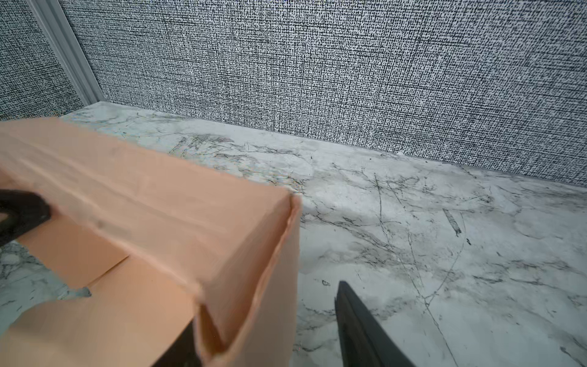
Query: For this image, is the spot at (165, 139) less than 300mm away from the camera? Answer yes or no.
Result: no
Query: Estimate how far from the lens the spot at (167, 86) is.
Result: 529mm
Query: Please determine how far apart the spot at (167, 86) and the spot at (73, 190) are.
Result: 544mm
Query: How far does the camera sit from the spot at (411, 300)?
Result: 209mm
Query: Depth difference? the spot at (411, 114) vs. the spot at (514, 243).
Result: 141mm
Query: What's the depth to the spot at (490, 323)?
Result: 195mm
Query: Find the depth of the spot at (73, 190).
Result: 82mm
